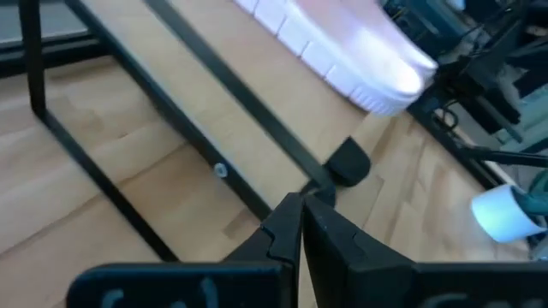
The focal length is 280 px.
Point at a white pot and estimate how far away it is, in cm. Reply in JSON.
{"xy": [507, 223], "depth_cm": 51.2}
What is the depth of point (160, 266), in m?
0.034
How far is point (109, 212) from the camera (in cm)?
23.6
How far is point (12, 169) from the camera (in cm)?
21.9
